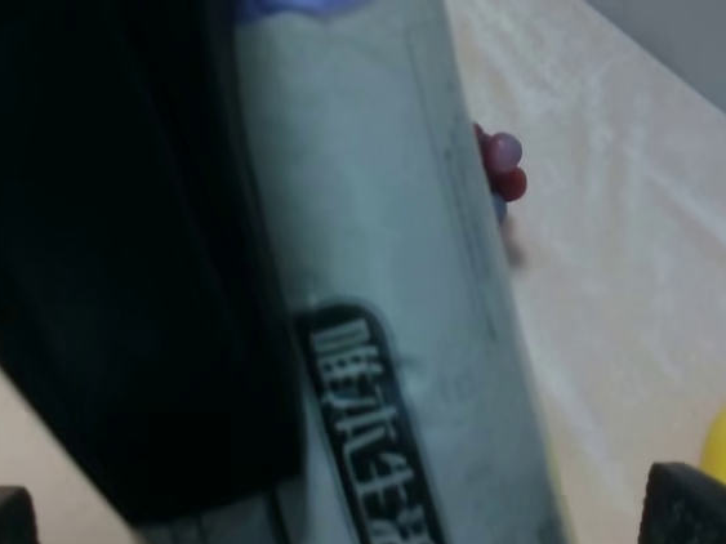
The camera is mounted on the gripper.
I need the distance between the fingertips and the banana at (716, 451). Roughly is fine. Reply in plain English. Something like 288mm.
